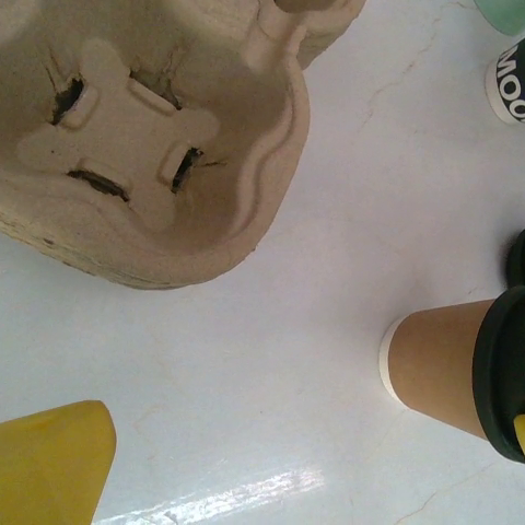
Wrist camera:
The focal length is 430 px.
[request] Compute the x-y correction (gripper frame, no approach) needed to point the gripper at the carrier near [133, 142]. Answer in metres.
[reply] left by 0.074, up by 0.042
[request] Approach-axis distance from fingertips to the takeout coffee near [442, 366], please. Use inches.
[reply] 4.3
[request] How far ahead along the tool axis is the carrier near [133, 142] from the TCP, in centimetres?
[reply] 9.9
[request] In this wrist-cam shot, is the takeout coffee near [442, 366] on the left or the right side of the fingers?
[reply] right
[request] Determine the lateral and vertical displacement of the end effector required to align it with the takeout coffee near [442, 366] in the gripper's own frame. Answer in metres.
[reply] right by 0.061, down by 0.074
